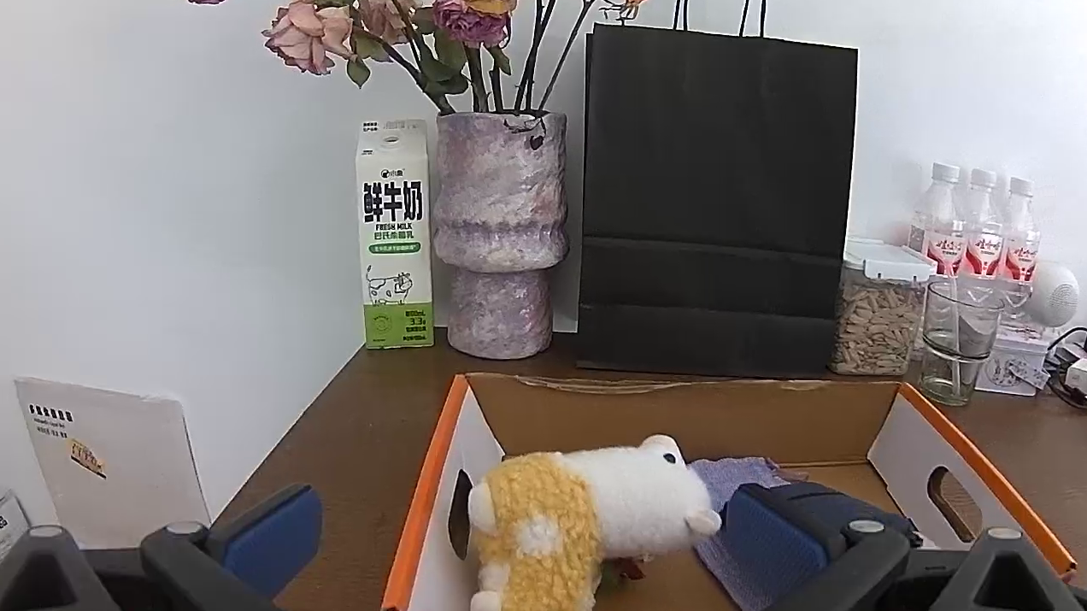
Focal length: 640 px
When the cardboard box at pixel column 874, row 440 is moved to the white-and-yellow plush toy, does it go right or left in the photo?
left
To place the white-and-yellow plush toy at the black paper bag at pixel column 718, row 151, which direction across the image would it travel, left or right?
right
Which way along the image's horizontal axis does the milk carton at pixel column 390, row 162 need to go to meet the cardboard box at pixel column 874, row 440? Reply with left or right.
right
